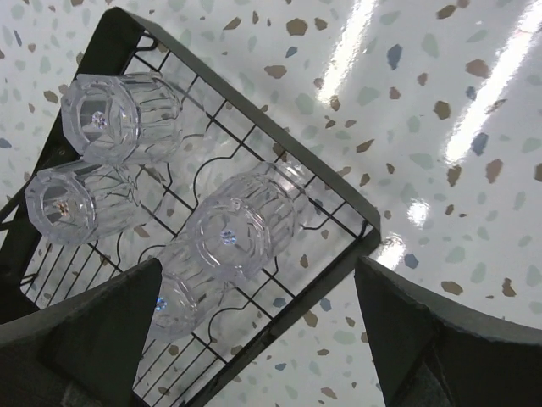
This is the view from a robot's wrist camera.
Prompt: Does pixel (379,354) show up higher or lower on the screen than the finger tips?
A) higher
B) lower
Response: B) lower

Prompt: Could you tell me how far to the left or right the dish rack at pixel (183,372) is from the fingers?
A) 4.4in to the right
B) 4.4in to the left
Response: B) 4.4in to the left

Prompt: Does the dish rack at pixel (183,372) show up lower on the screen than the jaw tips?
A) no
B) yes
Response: B) yes

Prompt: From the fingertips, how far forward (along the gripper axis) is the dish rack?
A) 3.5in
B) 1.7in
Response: B) 1.7in

